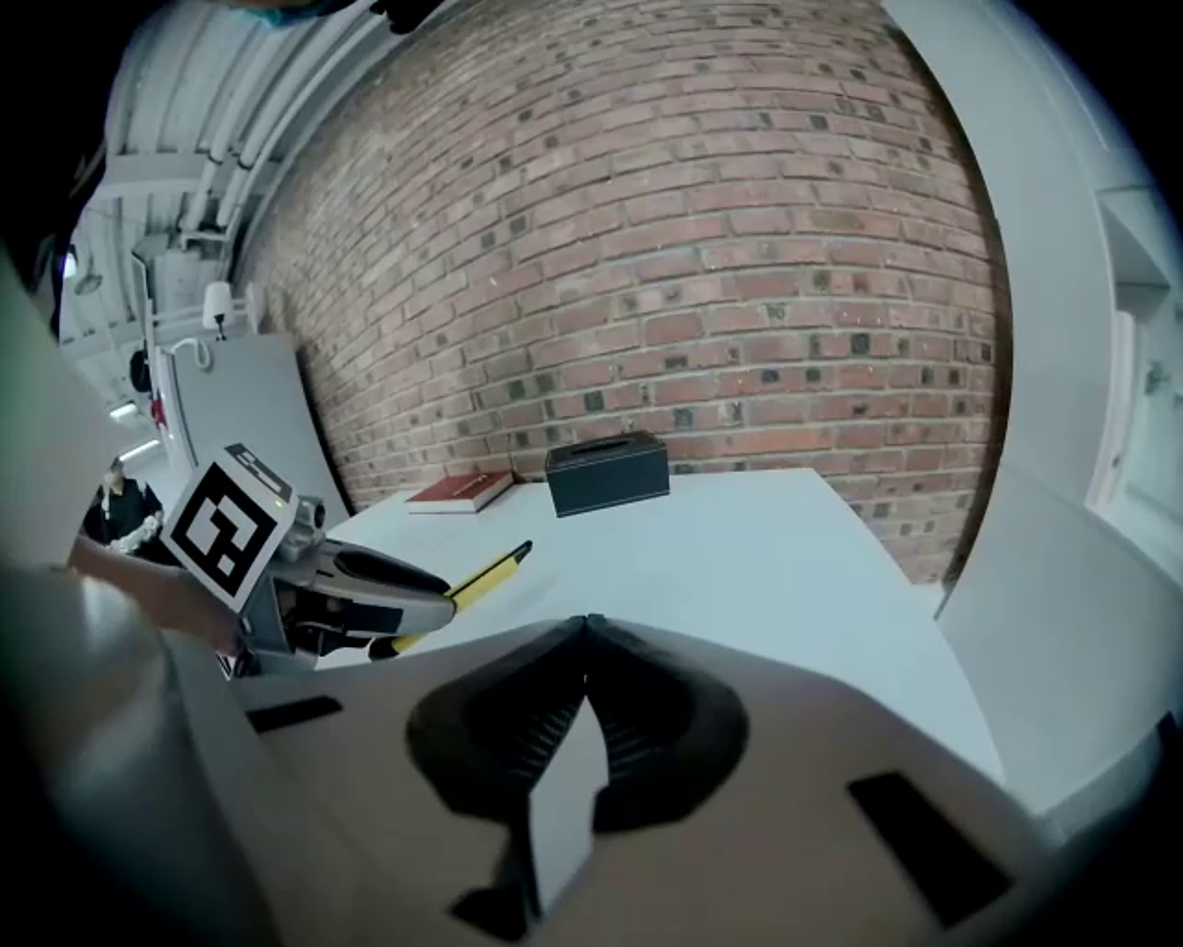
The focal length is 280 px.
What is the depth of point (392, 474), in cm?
84.0
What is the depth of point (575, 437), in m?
0.60
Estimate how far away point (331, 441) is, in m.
0.90
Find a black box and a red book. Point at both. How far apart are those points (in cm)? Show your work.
Black box: pixel (605, 470), depth ≈ 44.4 cm
Red book: pixel (463, 491), depth ≈ 61.0 cm
Difference in the image plane ≈ 32.2 cm
Depth difference = 61.0 - 44.4 = 16.6 cm
Straight-line distance = sqrt(difference in the image plane^2 + depth difference^2) = sqrt(32.2^2 + 16.6^2) = 36.2 cm
